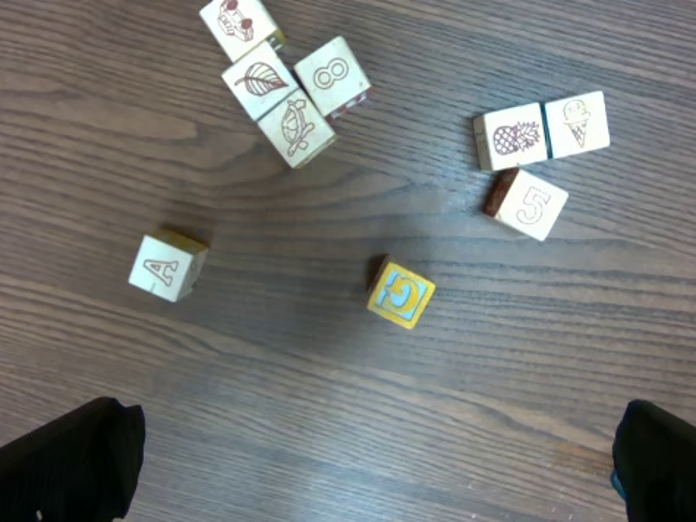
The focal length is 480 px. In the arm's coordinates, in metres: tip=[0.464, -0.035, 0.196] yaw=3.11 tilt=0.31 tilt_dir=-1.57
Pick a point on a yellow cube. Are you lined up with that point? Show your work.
Yellow cube: at (403, 289)
Going straight down, the gripper lands at: (362, 266)
Offset right in the picture ≈ 0.023 m
Offset up in the picture ≈ -0.008 m
Picture right, in the arm's axes = (cos(yaw), sin(yaw)) = (cos(3.11), sin(3.11)) = (-1.000, 0.032)
Picture up, in the arm's axes = (-sin(yaw), cos(yaw)) = (-0.032, -1.000)
Move = offset right × picture right + offset up × picture up = 0.023 × (-1.000, 0.032) + (-0.008) × (-0.032, -1.000) = (-0.023, 0.009) m
New position = tip + move = (0.464, -0.035) + (-0.023, 0.009) = (0.441, -0.026) m
Length of the move = √((-0.023)² + 0.009²) = 0.025 m
Lined up (within 0.02 m)? 0.025 ≥ 0.02, so no
